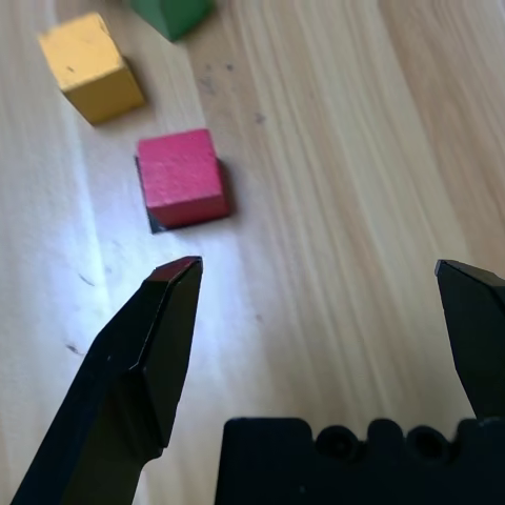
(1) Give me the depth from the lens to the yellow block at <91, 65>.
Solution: The camera is separated from the yellow block at <91, 65> by 23.2cm.
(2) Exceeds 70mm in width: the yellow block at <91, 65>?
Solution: No
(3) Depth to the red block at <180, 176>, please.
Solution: The camera is separated from the red block at <180, 176> by 21.9cm.
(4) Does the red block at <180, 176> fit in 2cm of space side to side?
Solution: No
